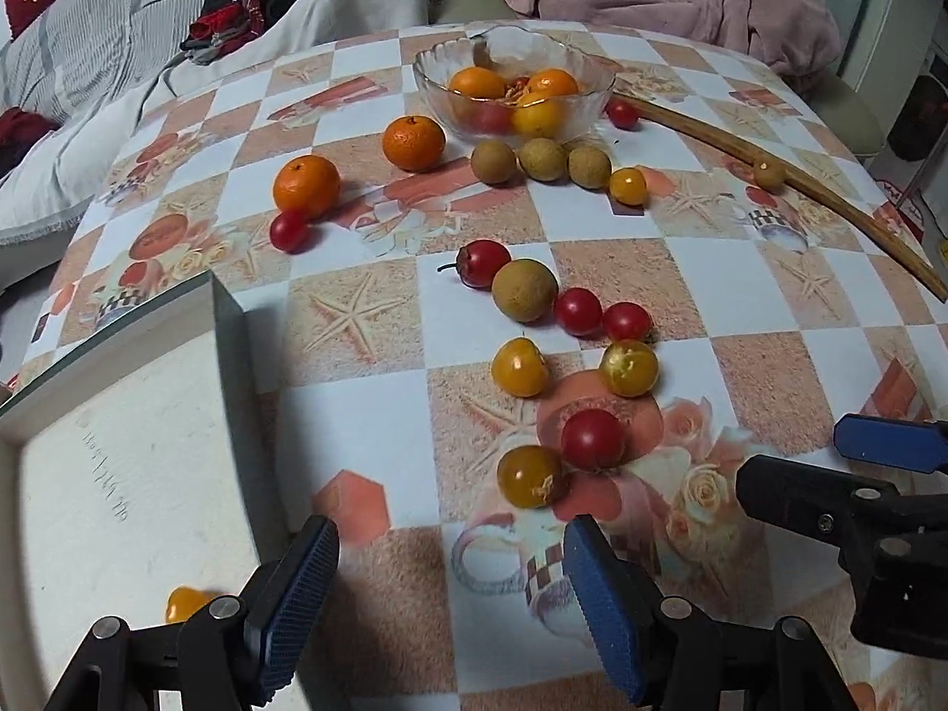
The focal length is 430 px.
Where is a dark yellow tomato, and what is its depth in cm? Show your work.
Pixel: (529, 476)
Opposite edges: (532, 445), (532, 509)
Apparent size = 509 − 445 = 64 px
Physical size ≈ 2.1 cm
Depth = focal length × physical size ÷ apparent size = 430 × 2.1 ÷ 64 = 14.1 cm
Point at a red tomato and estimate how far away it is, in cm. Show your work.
Pixel: (592, 439)
Opposite edges: (585, 471), (601, 408)
Apparent size = √((601 − 585)² + (471 − 408)²) = 65 px
Physical size ≈ 2.3 cm
Depth = focal length × physical size ÷ apparent size = 430 × 2.3 ÷ 65 = 15.2 cm
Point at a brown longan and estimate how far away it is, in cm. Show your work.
Pixel: (524, 290)
Opposite edges: (494, 279), (554, 302)
Apparent size = √((554 − 494)² + (302 − 279)²) = 64 px
Physical size ≈ 2.6 cm
Depth = focal length × physical size ÷ apparent size = 430 × 2.6 ÷ 64 = 17.5 cm
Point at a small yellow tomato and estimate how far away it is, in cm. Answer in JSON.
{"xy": [627, 184], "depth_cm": 19.6}
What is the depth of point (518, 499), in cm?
14.1
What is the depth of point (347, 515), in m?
0.157
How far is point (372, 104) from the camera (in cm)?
27.0
